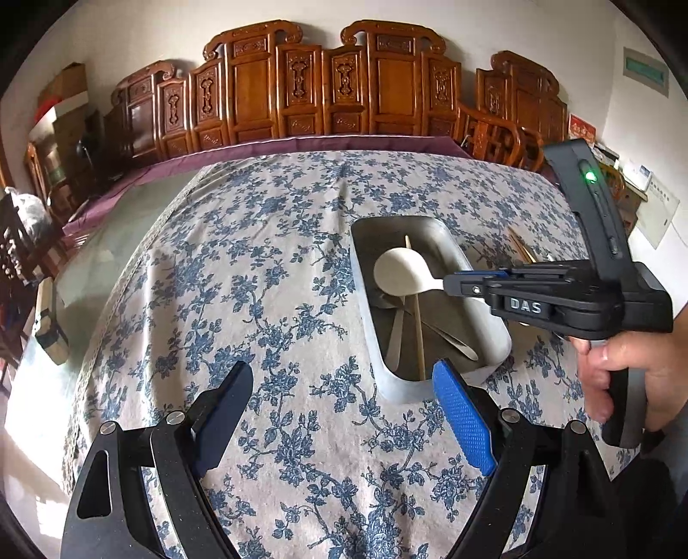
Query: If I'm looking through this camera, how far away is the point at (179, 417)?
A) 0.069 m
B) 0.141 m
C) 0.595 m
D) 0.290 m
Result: A) 0.069 m
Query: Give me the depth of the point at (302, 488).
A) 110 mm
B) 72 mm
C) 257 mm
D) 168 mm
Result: D) 168 mm
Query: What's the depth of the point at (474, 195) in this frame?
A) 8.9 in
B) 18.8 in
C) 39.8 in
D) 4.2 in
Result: B) 18.8 in
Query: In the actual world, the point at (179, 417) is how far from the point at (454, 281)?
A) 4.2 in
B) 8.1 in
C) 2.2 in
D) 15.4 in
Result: B) 8.1 in
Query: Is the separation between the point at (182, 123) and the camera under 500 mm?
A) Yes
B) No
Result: B) No
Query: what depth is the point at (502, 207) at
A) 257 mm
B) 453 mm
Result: B) 453 mm
